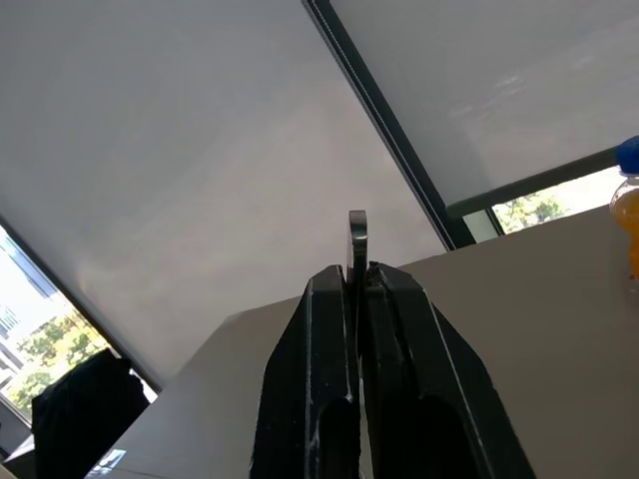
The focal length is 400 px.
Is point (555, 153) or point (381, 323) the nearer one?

Point (381, 323)

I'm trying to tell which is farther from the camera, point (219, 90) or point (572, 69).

Point (219, 90)

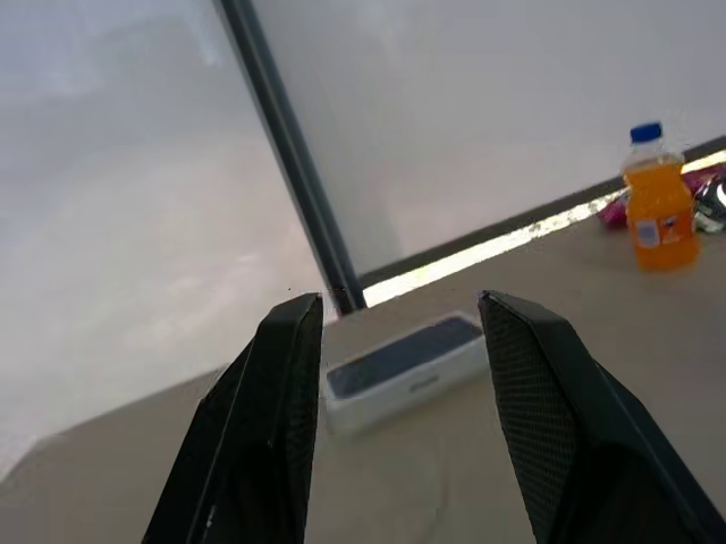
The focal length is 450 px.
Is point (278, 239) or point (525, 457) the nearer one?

Point (525, 457)

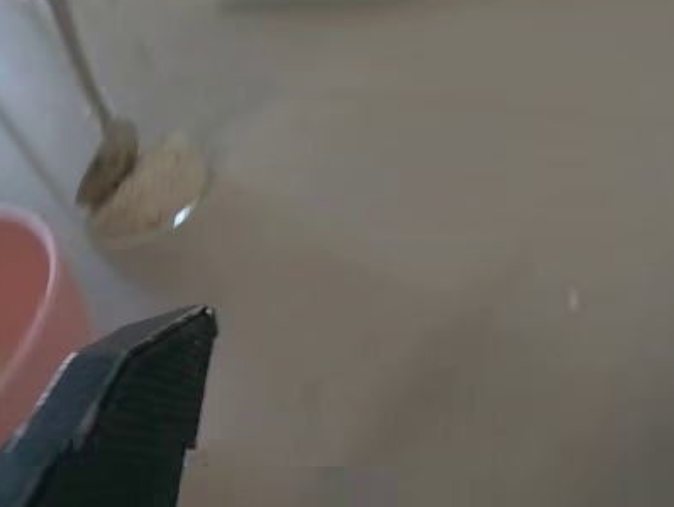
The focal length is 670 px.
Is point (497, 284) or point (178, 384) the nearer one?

Point (178, 384)

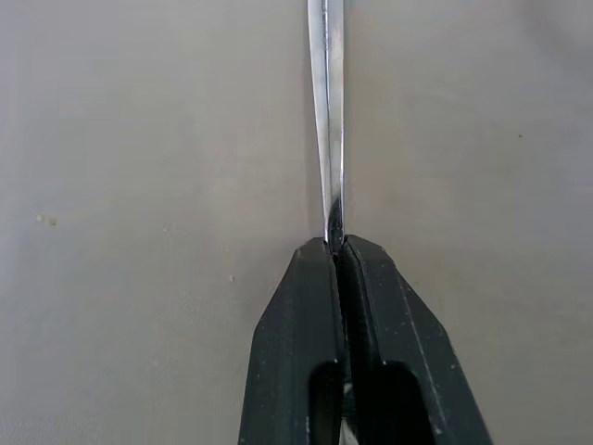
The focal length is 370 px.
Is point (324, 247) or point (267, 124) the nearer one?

Point (324, 247)

